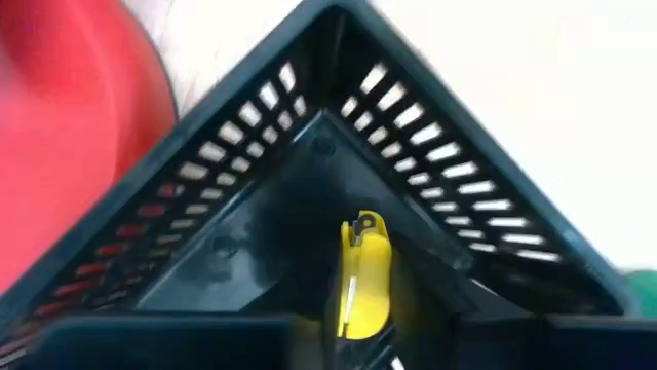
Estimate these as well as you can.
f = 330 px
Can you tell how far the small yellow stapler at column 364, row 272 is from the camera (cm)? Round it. 10 centimeters
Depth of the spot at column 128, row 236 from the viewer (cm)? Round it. 8 centimeters
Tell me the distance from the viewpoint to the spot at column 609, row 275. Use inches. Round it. 3 inches
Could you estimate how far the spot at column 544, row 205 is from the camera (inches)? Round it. 3 inches
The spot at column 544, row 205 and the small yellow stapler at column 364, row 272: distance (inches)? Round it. 2 inches
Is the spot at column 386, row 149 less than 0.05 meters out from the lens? nope
